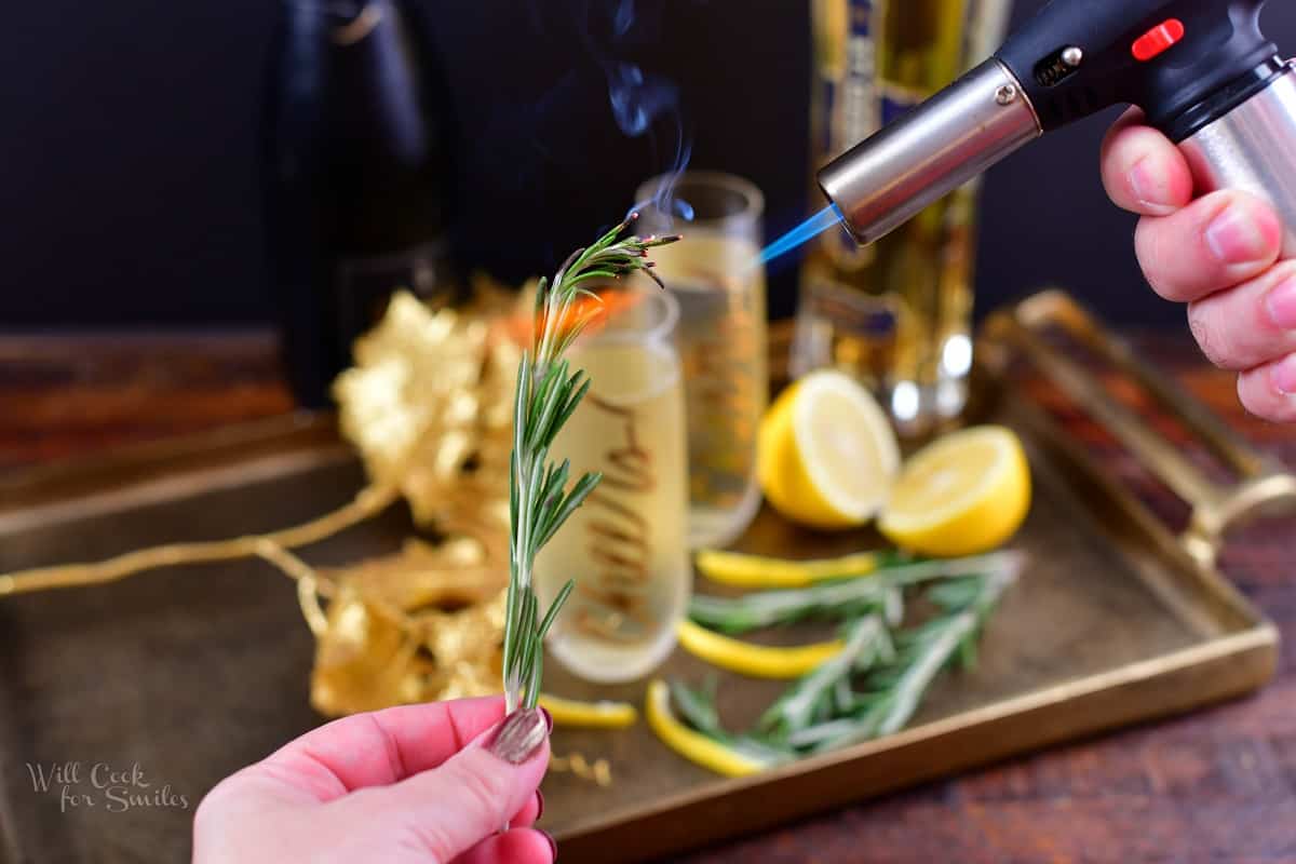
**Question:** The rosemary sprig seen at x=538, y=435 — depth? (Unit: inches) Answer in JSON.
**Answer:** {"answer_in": 17.6}

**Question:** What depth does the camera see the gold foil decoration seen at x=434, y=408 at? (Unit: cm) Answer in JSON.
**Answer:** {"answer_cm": 74.4}

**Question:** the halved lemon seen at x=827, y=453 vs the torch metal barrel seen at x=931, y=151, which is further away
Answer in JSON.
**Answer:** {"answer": "halved lemon"}

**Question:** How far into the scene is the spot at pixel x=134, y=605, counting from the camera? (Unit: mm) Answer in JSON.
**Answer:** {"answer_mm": 697}

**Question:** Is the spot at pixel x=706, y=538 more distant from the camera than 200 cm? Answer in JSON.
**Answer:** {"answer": false}

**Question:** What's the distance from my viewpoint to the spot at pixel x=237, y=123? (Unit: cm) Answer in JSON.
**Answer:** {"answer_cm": 87.4}

